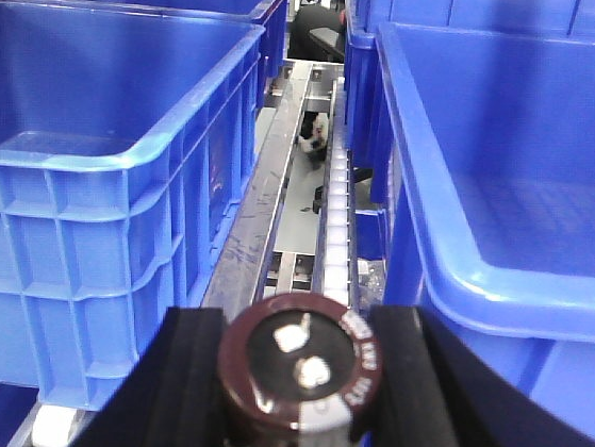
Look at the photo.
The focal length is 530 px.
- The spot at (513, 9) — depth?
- 22.4 inches
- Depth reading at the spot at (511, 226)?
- 21.9 inches
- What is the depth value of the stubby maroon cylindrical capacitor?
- 3.5 inches
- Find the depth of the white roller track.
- 22.8 inches
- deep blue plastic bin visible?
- yes
